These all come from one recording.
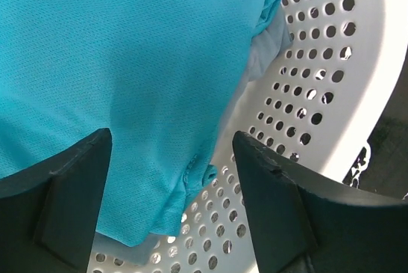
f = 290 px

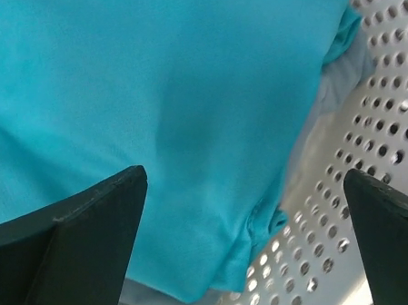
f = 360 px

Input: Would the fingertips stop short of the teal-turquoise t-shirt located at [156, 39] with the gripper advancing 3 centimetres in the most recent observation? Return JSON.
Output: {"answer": true}
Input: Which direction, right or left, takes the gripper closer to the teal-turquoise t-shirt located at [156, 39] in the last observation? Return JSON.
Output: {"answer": "left"}
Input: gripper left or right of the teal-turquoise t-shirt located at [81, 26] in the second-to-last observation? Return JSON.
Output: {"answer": "right"}
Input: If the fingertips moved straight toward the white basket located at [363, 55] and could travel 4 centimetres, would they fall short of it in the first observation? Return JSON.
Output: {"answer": true}
